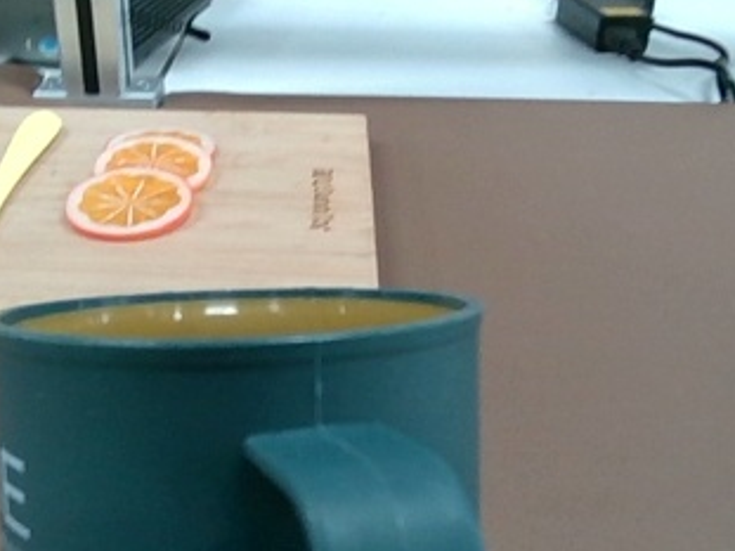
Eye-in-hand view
Distance from camera: which is greater, the spot at (x=228, y=60) or the spot at (x=367, y=258)? -> the spot at (x=228, y=60)
depth check: the spot at (x=696, y=481) vs the cup at (x=225, y=500), which is farther -> the spot at (x=696, y=481)
So which is further, the spot at (x=447, y=545) or the spot at (x=698, y=445)? -> the spot at (x=698, y=445)
